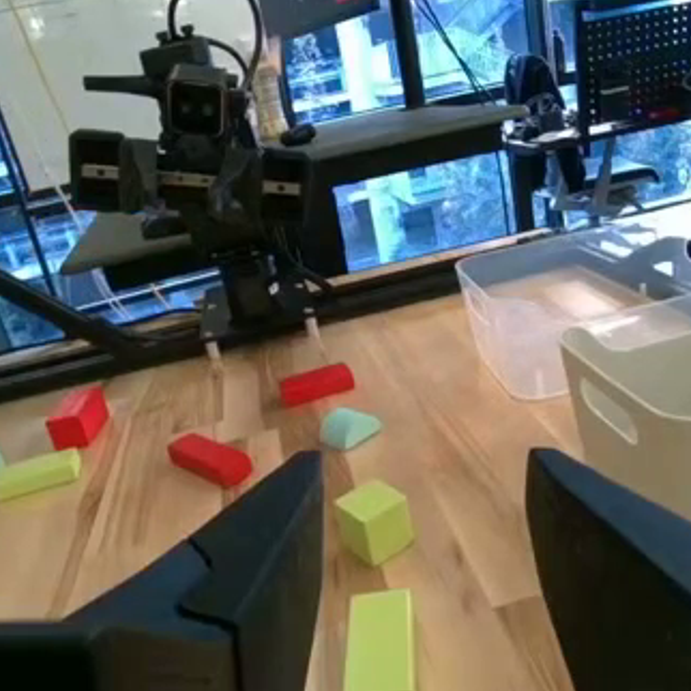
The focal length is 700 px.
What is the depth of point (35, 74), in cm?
294.4
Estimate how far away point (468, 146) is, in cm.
118.3
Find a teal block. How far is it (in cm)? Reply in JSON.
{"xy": [346, 428], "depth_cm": 50.8}
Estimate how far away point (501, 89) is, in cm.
337.9
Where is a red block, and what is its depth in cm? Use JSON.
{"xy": [198, 453], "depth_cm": 50.7}
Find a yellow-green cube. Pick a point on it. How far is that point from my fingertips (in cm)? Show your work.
Where the fingertips would meet: pixel (434, 477), depth ≈ 10.9 cm
Yellow-green cube: pixel (370, 507), depth ≈ 37.8 cm
Forward = object depth − fingertip depth = 37.8 − 10.9 = 26.9 cm
Right of the fingertips ≈ -0.9 cm
Down from the fingertips ≈ 6.2 cm
Total distance = √(forward² + right² + down²) = √(26.9² + (-0.9)² + 6.2²) = 27.6 cm
